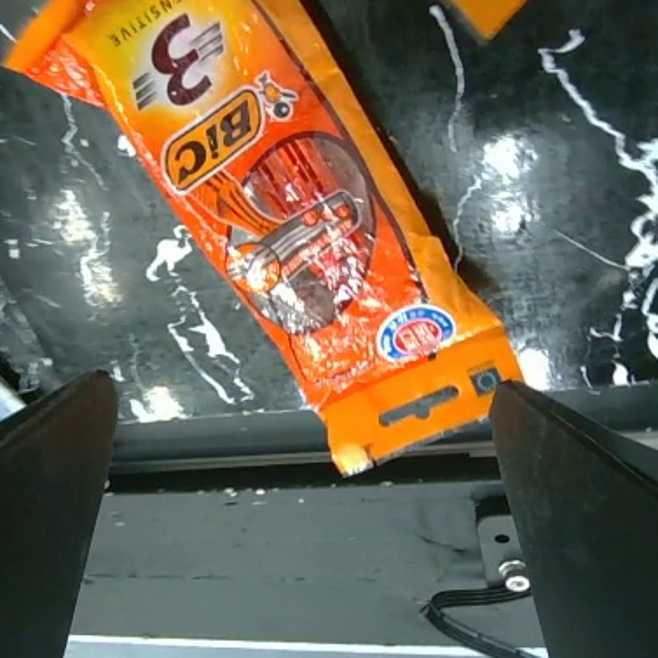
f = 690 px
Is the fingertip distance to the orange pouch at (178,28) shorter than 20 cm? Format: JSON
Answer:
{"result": true}
